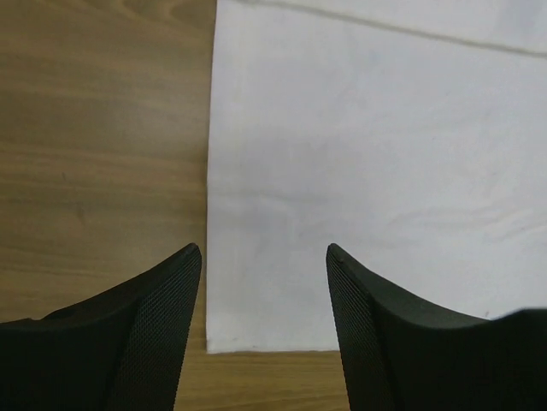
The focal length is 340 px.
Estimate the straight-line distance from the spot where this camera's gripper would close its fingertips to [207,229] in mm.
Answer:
93

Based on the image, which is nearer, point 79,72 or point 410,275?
point 79,72

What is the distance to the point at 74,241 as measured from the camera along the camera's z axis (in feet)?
0.731

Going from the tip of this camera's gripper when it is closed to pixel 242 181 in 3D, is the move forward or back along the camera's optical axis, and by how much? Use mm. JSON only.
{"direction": "forward", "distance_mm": 80}

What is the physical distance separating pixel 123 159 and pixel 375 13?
7.53 inches

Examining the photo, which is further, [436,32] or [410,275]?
[410,275]

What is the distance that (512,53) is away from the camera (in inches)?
9.39

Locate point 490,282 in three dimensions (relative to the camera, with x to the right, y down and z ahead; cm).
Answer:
(17.4, 5.9, 26.9)

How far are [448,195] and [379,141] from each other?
0.069m

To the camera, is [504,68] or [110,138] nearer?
[110,138]

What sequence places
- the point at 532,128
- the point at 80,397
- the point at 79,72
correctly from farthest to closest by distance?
the point at 532,128 > the point at 79,72 > the point at 80,397

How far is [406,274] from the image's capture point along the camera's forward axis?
258mm

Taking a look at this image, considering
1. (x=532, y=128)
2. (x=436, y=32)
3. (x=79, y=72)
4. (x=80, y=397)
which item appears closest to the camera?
(x=80, y=397)

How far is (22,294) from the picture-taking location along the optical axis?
0.736 ft

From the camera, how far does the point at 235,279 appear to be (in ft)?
0.793

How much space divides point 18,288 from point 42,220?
0.167ft

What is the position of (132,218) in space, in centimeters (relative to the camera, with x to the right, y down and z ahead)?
(-9.7, 0.6, 22.5)

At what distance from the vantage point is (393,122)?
0.233 meters

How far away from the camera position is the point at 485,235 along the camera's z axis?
0.260 m

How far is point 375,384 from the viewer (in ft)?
0.261

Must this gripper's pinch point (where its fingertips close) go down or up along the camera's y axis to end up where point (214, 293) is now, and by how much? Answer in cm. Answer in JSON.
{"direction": "down", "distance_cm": 4.1}

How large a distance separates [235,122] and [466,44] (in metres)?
0.172

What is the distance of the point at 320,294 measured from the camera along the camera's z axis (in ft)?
0.827

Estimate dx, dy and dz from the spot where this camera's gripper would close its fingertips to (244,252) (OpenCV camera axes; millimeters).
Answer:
(-16, 11, 90)

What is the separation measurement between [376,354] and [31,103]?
238mm

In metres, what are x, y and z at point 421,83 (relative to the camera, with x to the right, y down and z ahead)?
(0.102, -0.088, 0.231)

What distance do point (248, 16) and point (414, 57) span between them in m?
0.115
